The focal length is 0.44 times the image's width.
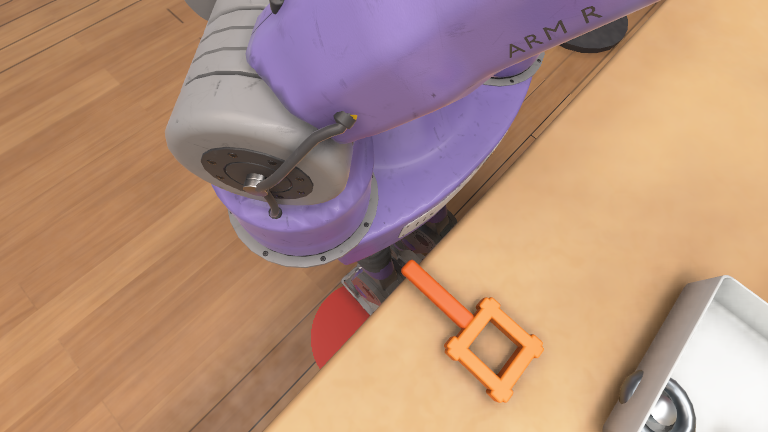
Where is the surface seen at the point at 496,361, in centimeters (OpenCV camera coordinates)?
(12.3, 15.8, 37.9)

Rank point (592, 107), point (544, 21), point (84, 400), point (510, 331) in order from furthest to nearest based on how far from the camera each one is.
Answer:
point (84, 400), point (592, 107), point (510, 331), point (544, 21)

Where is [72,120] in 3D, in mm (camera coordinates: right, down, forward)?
(-1279, -392, 1429)

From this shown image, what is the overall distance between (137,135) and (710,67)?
176.1 cm

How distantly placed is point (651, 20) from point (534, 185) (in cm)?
41.8

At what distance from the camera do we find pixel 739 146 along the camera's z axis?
0.51 metres

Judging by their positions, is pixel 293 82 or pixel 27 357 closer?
pixel 293 82

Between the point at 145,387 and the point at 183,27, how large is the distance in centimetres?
155.1

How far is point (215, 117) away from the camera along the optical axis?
0.18m

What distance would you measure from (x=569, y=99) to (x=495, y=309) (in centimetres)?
158.6

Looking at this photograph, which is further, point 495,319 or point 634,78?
point 634,78

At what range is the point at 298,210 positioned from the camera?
11.08 inches

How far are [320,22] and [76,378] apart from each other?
4.766 feet

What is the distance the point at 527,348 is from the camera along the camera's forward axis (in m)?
0.37

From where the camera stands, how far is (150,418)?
1060 mm

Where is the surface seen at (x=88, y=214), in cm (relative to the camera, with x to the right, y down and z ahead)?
(-109.2, -0.6, 128.6)

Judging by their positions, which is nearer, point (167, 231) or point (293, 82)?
point (293, 82)

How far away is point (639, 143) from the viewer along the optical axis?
49.9cm

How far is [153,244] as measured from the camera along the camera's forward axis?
1.26 meters

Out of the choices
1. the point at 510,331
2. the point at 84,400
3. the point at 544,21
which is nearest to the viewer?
the point at 544,21

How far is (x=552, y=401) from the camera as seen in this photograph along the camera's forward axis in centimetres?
36.7

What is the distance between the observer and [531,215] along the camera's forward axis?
447 millimetres

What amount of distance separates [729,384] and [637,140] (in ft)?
1.04
